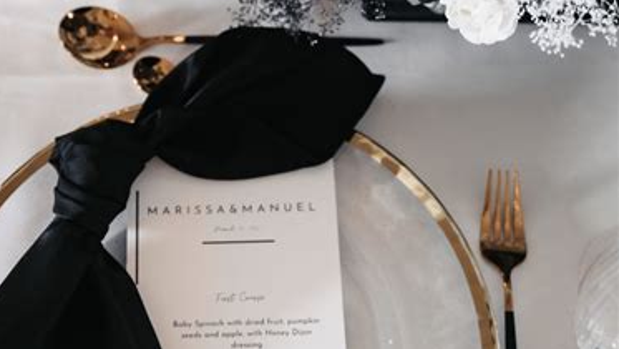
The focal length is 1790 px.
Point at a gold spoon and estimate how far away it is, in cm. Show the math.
Position in the image: (125, 39)
Edges: (58, 35), (380, 42)
Apparent span = √((380 − 58)² + (42 − 35)²) = 322 px
Actual span ≈ 19.6 cm
Depth = focal length × actual span ÷ apparent span = 1790 × 19.6 ÷ 322 = 109.0 cm
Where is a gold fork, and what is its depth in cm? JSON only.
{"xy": [506, 261], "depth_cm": 100.5}
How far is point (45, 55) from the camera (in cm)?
109.2
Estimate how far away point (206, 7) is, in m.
1.106
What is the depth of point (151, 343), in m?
0.947
